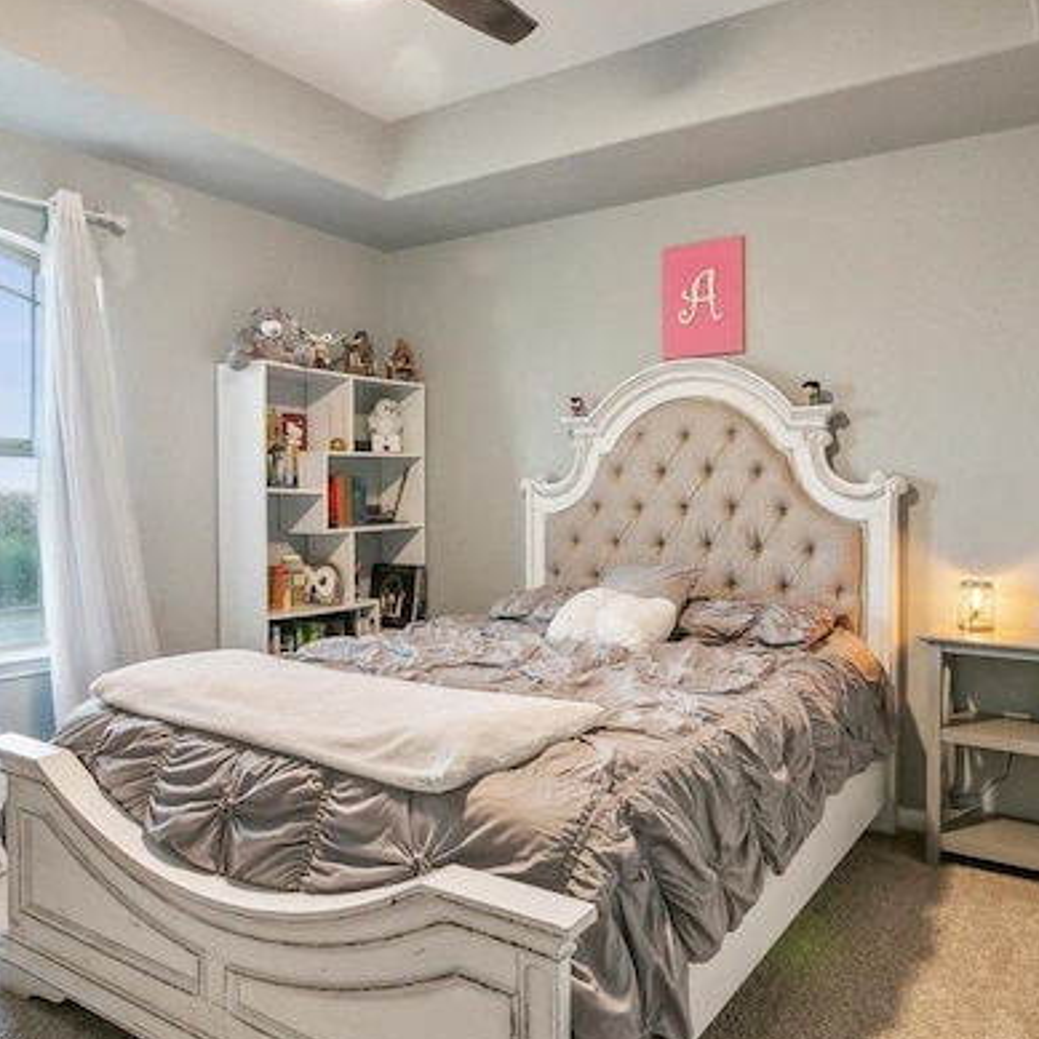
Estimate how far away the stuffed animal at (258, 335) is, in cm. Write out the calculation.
Edges: (234, 338), (301, 338)
Real span ≈ 26.6 cm
Span in pixels = 301 − 234 = 67 px
Focal length ≈ 870 px
Depth = focal length × real span / span in pixels = 870 × 26.6 / 67 = 345.4 cm
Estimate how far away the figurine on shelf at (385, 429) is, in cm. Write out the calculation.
Edges: (385, 397), (385, 453)
Real span ≈ 25.2 cm
Span in pixels = 453 − 397 = 56 px
Depth = focal length × real span / span in pixels = 870 × 25.2 / 56 = 391.5 cm
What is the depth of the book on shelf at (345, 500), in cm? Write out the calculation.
Edges: (338, 471), (338, 528)
Real span ≈ 24.5 cm
Span in pixels = 528 − 471 = 57 px
Depth = focal length × real span / span in pixels = 870 × 24.5 / 57 = 373.9 cm
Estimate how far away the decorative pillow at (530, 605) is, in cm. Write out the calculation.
Edges: (490, 608), (583, 587)
Real span ≈ 35.2 cm
Span in pixels = √((583 − 490)² + (608 − 587)²) = 95 px
Depth = focal length × real span / span in pixels = 870 × 35.2 / 95 = 322.4 cm
